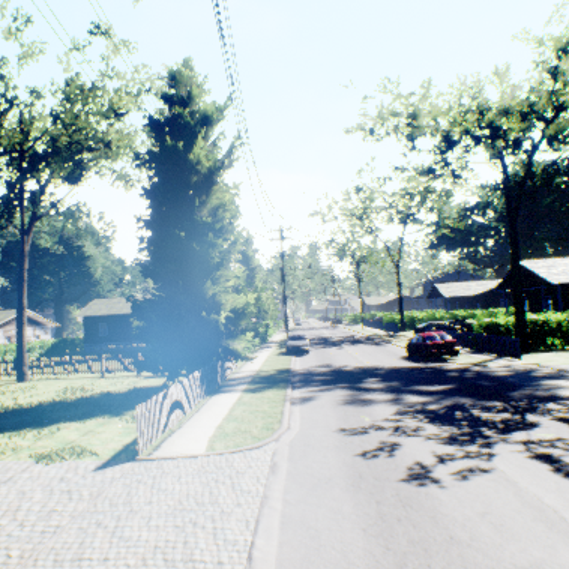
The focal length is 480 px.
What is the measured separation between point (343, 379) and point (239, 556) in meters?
18.2

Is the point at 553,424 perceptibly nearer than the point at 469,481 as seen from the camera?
No

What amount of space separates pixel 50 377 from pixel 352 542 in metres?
28.7

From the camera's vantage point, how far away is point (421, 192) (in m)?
62.0

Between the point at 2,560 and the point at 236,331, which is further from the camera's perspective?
the point at 236,331

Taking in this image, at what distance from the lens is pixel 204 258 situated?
22.1 metres

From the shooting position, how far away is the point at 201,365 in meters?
21.5

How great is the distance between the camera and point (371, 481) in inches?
388

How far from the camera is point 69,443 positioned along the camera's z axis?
1313 cm

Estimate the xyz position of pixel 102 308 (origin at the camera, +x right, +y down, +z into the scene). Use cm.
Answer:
(-2271, 306, 5663)

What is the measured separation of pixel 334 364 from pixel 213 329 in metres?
11.8

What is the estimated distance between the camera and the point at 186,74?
76.4ft

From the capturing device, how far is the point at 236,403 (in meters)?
18.3

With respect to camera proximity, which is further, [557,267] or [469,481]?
[557,267]

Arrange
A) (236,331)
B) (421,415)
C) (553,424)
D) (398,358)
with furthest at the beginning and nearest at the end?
1. (398,358)
2. (236,331)
3. (421,415)
4. (553,424)

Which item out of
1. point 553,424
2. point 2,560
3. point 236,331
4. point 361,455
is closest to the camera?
point 2,560

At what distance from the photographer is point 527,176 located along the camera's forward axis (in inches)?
1188

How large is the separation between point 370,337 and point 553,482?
162 feet

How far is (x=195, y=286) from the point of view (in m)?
23.2

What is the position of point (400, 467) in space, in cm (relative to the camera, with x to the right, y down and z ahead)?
(234, 391, 1071)

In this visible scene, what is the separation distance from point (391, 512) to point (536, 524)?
2065 mm

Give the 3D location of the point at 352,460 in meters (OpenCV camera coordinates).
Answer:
(1.43, 4.00, 11.25)

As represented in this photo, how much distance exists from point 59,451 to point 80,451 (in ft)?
2.07
